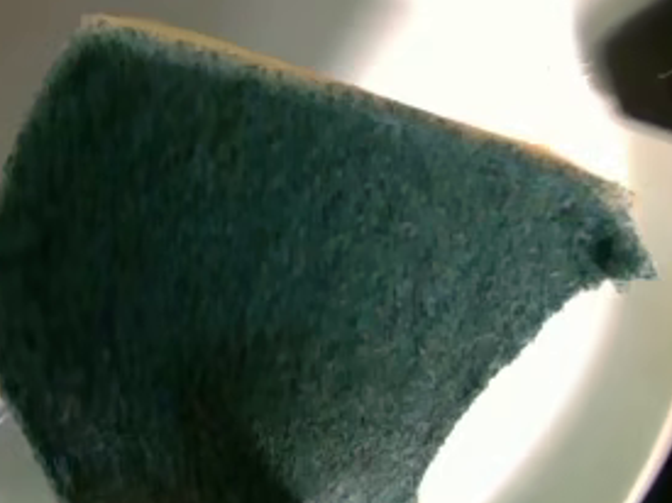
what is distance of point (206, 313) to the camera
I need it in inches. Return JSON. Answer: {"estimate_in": 3.5}
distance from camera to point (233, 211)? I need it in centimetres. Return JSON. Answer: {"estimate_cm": 8.7}
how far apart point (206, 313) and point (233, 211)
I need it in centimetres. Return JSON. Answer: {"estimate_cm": 1.2}
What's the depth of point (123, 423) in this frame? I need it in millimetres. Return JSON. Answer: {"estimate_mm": 91}
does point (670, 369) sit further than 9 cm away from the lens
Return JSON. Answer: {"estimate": true}
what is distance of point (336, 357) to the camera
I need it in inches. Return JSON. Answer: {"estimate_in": 3.6}
